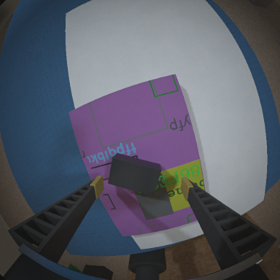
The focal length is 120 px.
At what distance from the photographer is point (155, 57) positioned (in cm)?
14.1

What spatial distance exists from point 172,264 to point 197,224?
1.367ft

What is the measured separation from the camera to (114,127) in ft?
0.46

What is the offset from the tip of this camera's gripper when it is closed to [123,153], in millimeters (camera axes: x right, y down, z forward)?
(-21, -33, 12)

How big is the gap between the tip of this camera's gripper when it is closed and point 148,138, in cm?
5.2

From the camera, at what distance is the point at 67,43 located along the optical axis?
0.481 feet

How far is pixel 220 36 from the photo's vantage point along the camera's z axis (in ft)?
0.41

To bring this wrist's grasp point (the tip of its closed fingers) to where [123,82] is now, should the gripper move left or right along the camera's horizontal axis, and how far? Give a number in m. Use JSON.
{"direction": "left", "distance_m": 0.024}

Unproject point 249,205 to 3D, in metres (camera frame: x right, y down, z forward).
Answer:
(0.218, 0.134, 0.156)

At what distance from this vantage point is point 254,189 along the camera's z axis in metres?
0.15

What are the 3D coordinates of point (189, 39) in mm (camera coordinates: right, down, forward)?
(70, -151, 132)

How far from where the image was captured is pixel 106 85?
152 millimetres

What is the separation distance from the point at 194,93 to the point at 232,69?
0.276 feet

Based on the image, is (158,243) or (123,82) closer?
(123,82)

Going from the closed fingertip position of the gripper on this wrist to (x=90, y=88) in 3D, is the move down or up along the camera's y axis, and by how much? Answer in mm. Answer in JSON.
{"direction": "up", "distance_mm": 120}

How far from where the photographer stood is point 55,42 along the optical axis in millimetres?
148

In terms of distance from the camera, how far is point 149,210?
0.15 m

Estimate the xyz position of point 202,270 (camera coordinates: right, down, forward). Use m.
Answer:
(0.221, 0.497, 0.240)

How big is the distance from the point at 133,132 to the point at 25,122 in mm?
227

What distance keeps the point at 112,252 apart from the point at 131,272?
1.293ft

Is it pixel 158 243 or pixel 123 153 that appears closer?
pixel 123 153

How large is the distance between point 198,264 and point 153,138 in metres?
0.55

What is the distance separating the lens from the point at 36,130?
17.2cm

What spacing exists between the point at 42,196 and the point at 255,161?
1.370 ft
